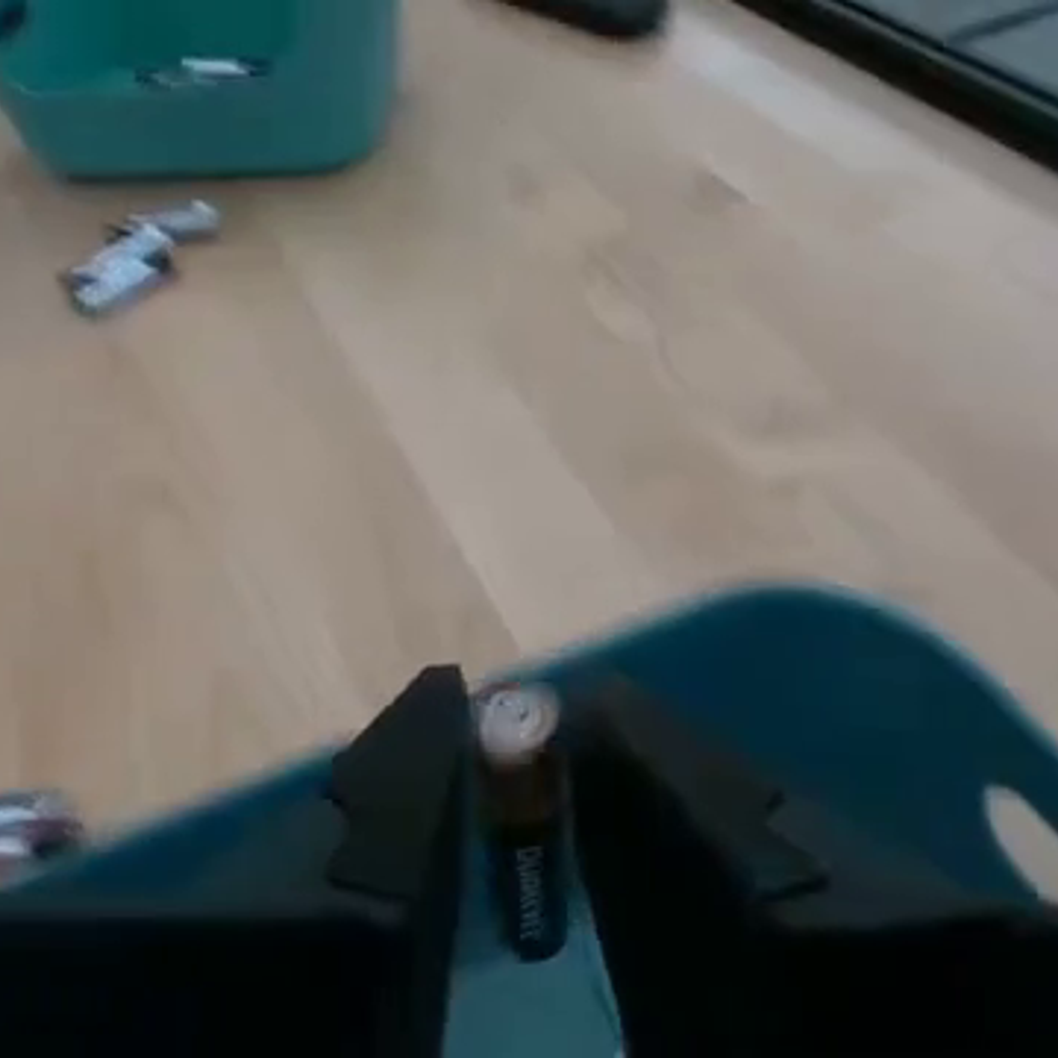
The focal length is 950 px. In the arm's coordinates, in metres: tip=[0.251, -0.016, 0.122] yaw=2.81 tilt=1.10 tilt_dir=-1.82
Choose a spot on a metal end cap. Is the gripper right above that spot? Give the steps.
Metal end cap: at (512, 715)
Going straight down, the gripper lands at: (583, 1015)
Gap right in the picture ≈ 0.000 m
Gap up in the picture ≈ -0.009 m (measured parallel to the ground, though from here the point appears above the landing spot)
Picture right, in the arm's axes = (cos(yaw), sin(yaw)) = (cos(2.81), sin(2.81)) = (-0.946, 0.326)
Picture up, in the arm's axes = (-sin(yaw), cos(yaw)) = (-0.326, -0.946)
Move = gap right × picture right + gap up × picture up = 0.000 × (-0.946, 0.326) + (-0.009) × (-0.326, -0.946) = (0.003, 0.009) m
Target = tip + move = (0.251, -0.016) + (0.003, 0.009) = (0.254, -0.007) m
Length of the move = √(0.003² + 0.009²) = 0.009 m
Lined up (within 0.02 m)? 0.009 < 0.02, so yes
